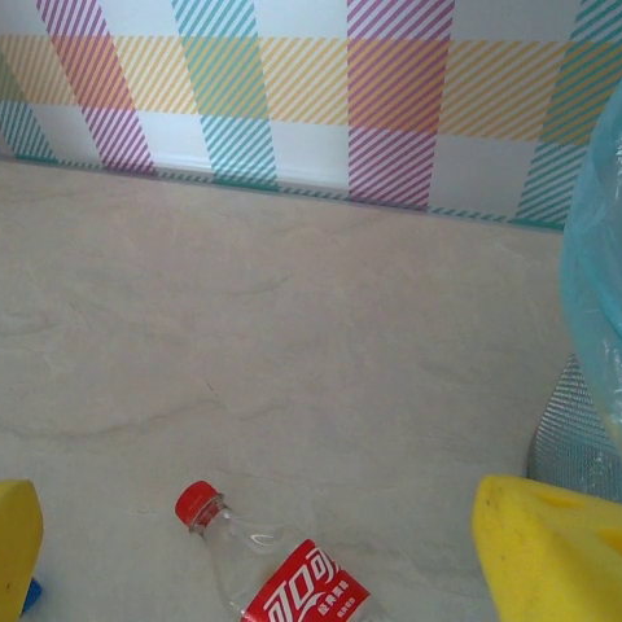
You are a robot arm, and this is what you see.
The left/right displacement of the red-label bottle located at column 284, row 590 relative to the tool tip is 1.9 cm to the right.
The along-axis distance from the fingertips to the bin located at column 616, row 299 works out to 7.2 cm.
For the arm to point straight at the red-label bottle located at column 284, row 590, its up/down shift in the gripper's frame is 19.1 cm down.
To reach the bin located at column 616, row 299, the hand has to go right.
